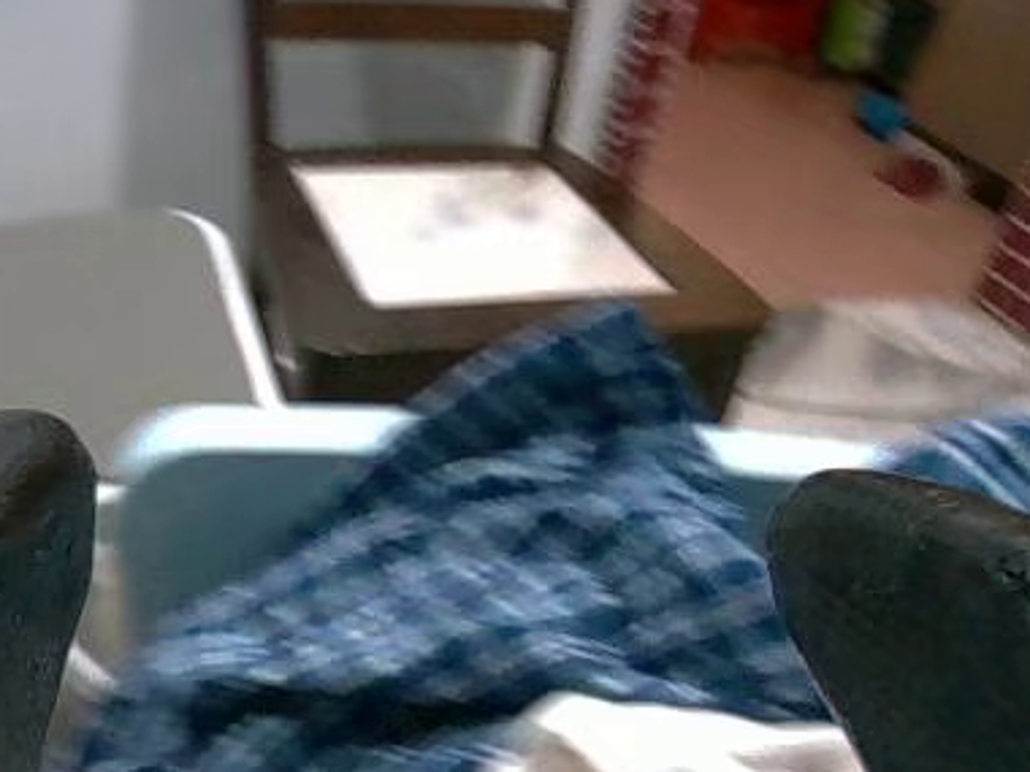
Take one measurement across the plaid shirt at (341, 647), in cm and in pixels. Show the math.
Actual span ~ 20.6 cm
Edge pixels: (83, 742), (732, 504)
Span in pixels = sqrt((732 - 83)**2 + (742 - 504)**2) = 691 px
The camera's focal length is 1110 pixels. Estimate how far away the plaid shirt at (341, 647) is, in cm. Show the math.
Depth = focal length * actual span / span in pixels = 1110 * 20.6 / 691 = 33.1 cm
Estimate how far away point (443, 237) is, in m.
1.007
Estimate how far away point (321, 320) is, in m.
0.862
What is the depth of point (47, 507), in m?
0.089
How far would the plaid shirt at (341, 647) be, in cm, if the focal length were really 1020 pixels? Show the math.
Depth = focal length * actual span / span in pixels = 1020 * 20.6 / 691 = 30.4 cm
